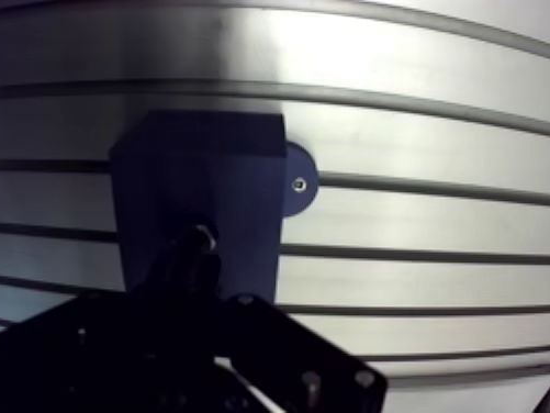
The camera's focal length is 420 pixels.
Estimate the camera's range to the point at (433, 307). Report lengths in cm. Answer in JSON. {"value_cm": 29.3}
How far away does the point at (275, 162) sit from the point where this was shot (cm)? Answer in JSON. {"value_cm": 16.7}
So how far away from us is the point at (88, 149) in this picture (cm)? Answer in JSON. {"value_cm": 23.6}
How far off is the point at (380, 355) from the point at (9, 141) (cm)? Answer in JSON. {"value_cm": 31.8}
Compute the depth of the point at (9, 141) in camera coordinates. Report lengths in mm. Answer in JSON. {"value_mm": 231}
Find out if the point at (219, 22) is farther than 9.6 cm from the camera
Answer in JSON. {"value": true}
